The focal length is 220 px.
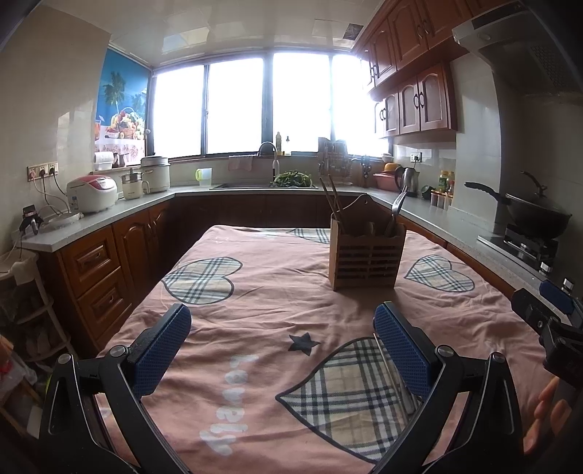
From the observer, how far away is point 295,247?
0.656 metres

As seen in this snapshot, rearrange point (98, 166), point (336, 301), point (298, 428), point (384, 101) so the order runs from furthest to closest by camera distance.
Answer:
point (384, 101) → point (98, 166) → point (336, 301) → point (298, 428)

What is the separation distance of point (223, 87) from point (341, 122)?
1.319m

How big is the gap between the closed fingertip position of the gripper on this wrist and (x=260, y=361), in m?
0.187

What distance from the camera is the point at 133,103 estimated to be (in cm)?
164.9

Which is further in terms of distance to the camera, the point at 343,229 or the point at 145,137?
the point at 145,137

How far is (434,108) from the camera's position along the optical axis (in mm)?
917

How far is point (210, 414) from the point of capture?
0.595 ft

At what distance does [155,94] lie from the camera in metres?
1.934

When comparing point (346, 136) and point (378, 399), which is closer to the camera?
point (378, 399)

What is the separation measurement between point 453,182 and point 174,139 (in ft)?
8.624

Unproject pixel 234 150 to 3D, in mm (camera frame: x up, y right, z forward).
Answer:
(923, -477, 2194)

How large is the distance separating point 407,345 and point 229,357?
0.260 metres

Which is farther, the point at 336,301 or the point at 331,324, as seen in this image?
the point at 336,301

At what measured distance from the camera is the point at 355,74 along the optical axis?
1871 millimetres

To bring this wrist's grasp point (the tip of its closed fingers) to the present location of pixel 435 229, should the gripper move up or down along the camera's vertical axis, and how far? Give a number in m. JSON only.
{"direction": "up", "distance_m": 0.072}

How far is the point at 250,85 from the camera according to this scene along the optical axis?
1.960 m

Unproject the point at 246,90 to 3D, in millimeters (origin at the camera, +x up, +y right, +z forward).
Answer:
(1561, -363, 1984)

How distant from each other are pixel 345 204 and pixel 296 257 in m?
1.100

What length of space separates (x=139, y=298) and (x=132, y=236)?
378mm

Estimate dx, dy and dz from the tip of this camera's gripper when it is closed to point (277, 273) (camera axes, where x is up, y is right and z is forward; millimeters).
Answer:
(-42, -7, 373)

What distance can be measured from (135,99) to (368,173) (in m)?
2.497

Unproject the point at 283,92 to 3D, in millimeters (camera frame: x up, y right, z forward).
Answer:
(1523, 28, 1990)

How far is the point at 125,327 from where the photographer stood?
0.295m

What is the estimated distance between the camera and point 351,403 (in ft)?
0.654

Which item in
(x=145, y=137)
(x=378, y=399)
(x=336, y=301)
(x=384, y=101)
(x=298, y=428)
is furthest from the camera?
(x=145, y=137)

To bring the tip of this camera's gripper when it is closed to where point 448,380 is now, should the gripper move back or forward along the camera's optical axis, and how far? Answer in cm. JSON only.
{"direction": "back", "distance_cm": 8.5}
